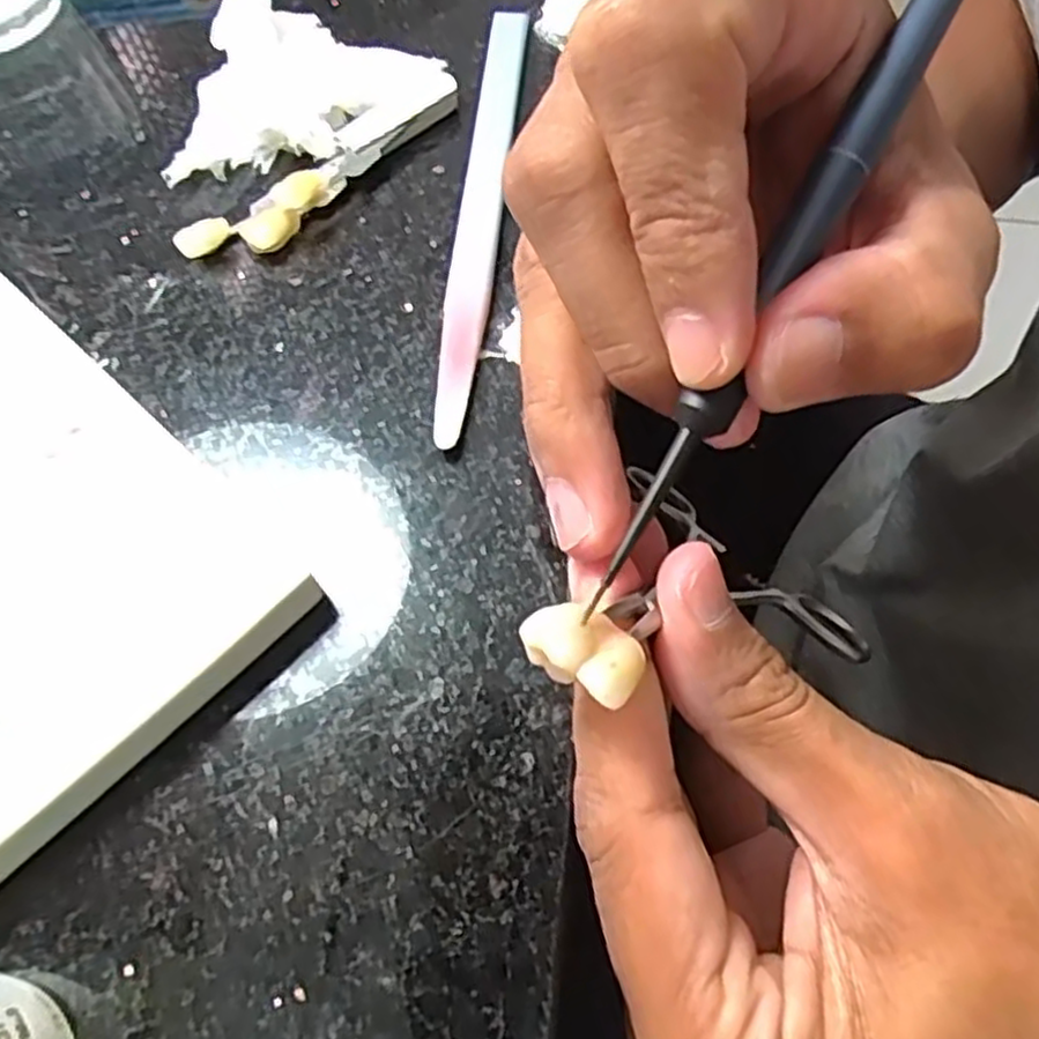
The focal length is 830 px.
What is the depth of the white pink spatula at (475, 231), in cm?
19.2
